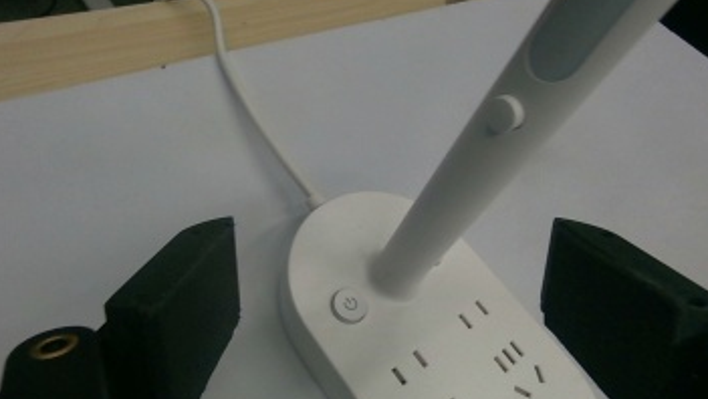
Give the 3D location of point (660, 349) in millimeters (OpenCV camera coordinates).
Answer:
(49, 24, 69)

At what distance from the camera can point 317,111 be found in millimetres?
300

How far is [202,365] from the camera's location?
0.078m

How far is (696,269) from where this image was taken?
318mm

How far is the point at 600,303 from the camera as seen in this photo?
81 millimetres

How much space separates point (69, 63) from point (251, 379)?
24.4cm

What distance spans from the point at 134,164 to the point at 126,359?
19.6cm

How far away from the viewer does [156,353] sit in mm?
65

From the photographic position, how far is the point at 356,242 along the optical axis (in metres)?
0.211

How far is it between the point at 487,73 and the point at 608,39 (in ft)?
0.998

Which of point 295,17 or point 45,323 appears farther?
point 295,17

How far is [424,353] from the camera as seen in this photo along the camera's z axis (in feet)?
0.615

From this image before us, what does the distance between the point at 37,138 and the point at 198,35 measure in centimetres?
14.8

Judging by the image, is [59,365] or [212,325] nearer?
[59,365]

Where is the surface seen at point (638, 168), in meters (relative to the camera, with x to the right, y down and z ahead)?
(0.239, -0.026, 0.368)

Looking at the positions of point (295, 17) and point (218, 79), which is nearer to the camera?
point (218, 79)

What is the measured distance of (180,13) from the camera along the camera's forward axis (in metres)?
0.346

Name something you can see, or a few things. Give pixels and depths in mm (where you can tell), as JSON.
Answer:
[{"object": "round power button", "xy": [347, 307], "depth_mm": 188}, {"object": "white cord", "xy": [237, 85]}, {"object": "stem", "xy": [468, 166], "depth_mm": 134}]
